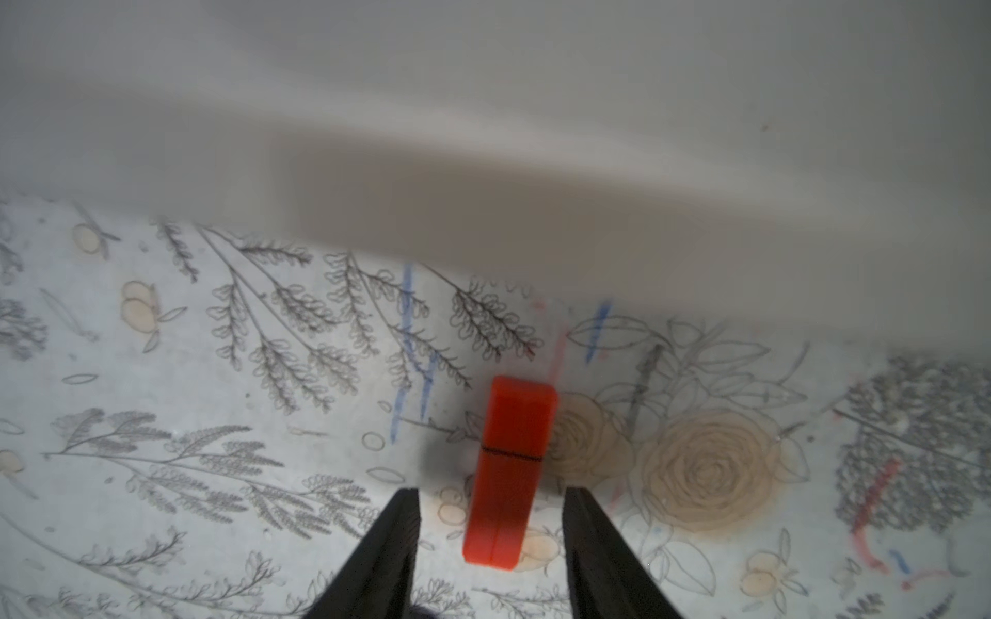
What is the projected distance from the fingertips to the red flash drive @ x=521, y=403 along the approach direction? 0.5 cm
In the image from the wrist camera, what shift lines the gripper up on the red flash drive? Right 0.7 cm, up 3.0 cm
